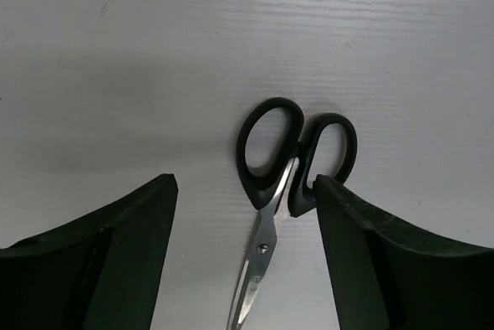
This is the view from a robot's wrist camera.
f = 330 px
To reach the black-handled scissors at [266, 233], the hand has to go right.
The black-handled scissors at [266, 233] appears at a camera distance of 188 mm.
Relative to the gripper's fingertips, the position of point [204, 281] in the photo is lower.
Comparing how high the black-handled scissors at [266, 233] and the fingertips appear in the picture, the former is lower.
